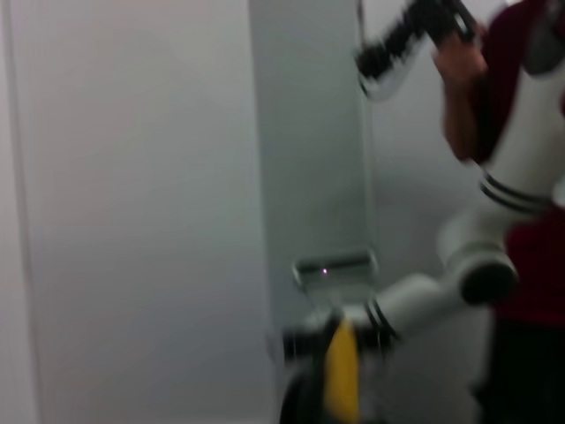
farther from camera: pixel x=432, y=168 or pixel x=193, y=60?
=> Pixel x=432, y=168
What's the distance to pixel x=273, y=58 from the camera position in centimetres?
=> 95.9 centimetres
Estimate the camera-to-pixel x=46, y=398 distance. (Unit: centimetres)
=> 87.3 centimetres
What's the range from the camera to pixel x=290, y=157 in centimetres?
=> 97.4 centimetres
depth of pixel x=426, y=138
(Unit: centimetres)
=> 107.2 centimetres
